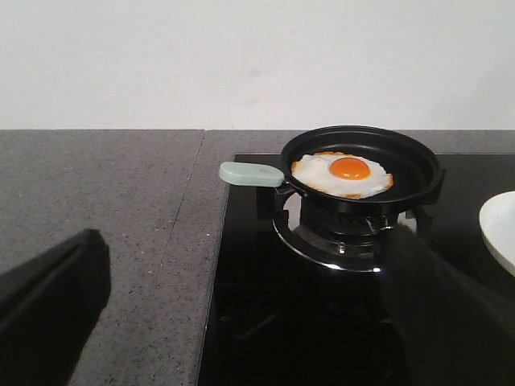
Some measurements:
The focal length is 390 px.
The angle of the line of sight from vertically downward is 56°.
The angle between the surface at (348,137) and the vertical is 24°.
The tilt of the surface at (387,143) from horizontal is 66°.
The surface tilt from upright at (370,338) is 90°.
